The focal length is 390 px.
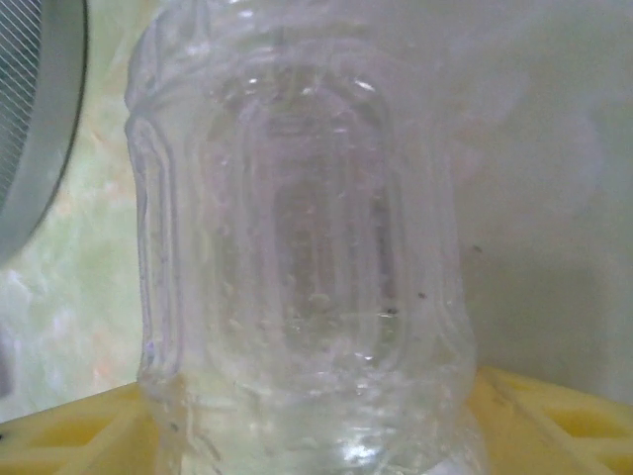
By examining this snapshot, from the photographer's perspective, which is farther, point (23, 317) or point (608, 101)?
point (23, 317)

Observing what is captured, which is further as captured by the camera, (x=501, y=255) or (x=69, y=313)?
(x=69, y=313)

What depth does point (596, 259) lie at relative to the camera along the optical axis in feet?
0.265

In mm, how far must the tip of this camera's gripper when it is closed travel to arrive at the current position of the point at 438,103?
76

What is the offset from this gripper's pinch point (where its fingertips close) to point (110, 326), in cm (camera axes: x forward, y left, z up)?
(6.6, 8.9, 0.0)

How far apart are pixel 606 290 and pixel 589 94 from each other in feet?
0.136

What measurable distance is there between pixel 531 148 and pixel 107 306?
16.3 cm

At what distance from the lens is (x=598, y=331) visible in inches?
3.18

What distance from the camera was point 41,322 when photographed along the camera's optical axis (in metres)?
0.185

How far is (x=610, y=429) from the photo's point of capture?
0.212 feet

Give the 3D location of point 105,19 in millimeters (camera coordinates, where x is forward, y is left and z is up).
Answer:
(158, 89, 91)

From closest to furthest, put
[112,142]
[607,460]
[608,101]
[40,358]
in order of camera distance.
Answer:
[607,460] → [608,101] → [112,142] → [40,358]

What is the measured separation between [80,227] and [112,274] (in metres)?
0.030

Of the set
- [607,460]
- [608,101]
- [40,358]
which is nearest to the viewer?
[607,460]

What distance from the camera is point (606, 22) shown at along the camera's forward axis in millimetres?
79

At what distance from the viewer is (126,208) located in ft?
0.502

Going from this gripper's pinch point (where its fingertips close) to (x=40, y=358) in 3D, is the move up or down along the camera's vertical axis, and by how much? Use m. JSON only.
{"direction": "down", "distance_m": 0.022}

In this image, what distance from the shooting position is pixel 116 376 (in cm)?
15.8

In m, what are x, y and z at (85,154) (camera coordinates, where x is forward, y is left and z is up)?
(0.166, 0.101, 0.036)

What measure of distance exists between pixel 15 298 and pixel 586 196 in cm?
24.5

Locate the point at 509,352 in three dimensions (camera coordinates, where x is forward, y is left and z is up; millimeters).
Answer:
(89, -44, -27)

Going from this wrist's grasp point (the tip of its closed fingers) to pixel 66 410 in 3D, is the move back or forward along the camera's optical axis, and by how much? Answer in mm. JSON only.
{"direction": "back", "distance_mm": 20}

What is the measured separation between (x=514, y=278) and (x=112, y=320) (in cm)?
15.1

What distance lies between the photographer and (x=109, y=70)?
157mm

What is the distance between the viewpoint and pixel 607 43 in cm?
7.9

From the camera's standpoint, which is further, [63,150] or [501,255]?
[63,150]

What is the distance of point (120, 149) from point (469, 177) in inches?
5.27
